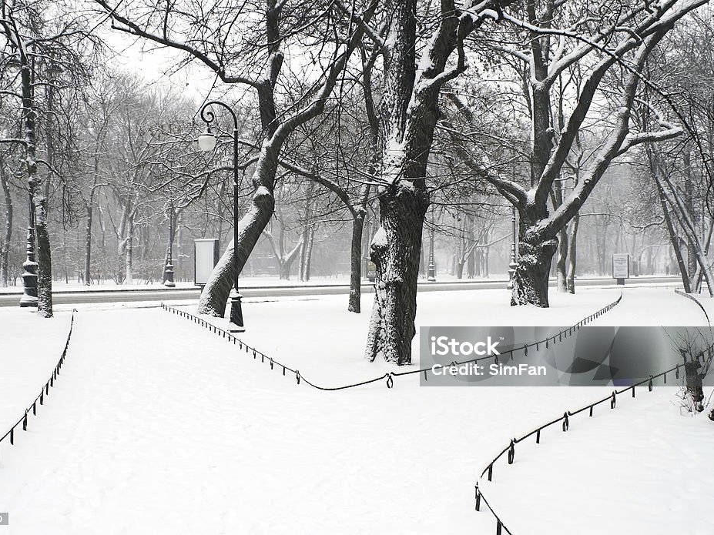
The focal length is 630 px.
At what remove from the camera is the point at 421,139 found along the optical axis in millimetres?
11726

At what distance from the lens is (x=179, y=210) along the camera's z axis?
39656mm

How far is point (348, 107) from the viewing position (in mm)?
19343

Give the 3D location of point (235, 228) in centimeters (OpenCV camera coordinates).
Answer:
(-327, -106, 1674)

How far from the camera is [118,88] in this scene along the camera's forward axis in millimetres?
38792

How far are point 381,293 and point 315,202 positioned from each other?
25.9 meters

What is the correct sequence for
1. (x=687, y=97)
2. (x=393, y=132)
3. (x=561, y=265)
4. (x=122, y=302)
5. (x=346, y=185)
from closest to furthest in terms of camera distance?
(x=687, y=97) < (x=393, y=132) < (x=346, y=185) < (x=122, y=302) < (x=561, y=265)

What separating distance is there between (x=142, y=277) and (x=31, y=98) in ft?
94.1

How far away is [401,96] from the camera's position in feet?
38.7

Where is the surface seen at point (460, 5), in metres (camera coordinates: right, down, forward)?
(2.00, -5.09, 12.22)

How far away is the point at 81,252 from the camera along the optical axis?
167 feet

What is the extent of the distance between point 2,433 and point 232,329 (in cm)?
916

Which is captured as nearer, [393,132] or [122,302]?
[393,132]

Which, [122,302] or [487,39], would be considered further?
[122,302]

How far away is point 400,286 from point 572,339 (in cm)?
603

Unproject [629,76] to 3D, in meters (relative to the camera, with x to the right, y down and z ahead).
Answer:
(9.60, -6.73, 22.29)

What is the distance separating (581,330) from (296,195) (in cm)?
3647

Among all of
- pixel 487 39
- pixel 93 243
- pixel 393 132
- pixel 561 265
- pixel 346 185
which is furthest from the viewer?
pixel 93 243

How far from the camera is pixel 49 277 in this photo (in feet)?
64.8

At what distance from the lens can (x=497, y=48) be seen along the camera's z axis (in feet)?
53.2

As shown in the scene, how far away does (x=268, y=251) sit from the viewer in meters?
75.8

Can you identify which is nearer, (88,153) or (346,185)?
(346,185)

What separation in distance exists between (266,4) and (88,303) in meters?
14.4
